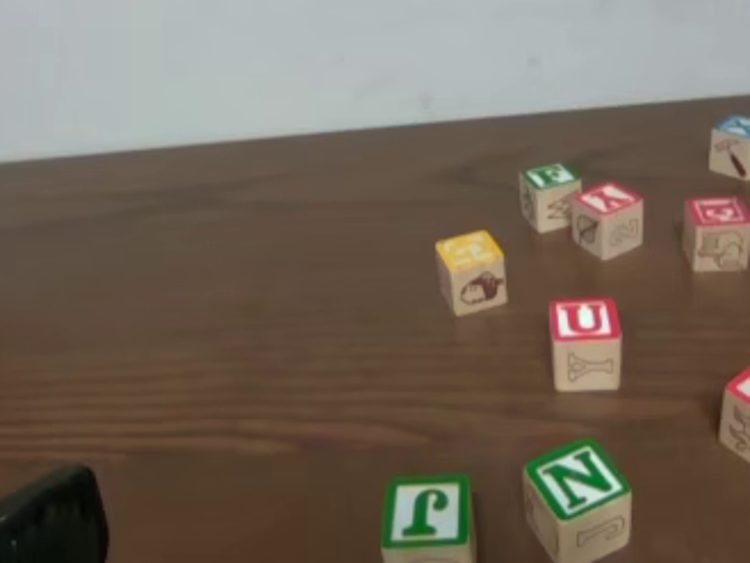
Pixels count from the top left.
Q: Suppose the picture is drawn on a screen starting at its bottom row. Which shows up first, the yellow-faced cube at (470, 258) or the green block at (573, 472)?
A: The green block
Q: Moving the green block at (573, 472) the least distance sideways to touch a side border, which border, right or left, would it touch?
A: Right
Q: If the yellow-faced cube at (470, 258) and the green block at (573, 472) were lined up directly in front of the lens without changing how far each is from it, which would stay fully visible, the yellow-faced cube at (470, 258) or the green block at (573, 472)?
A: The green block
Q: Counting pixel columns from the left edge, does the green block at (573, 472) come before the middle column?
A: No
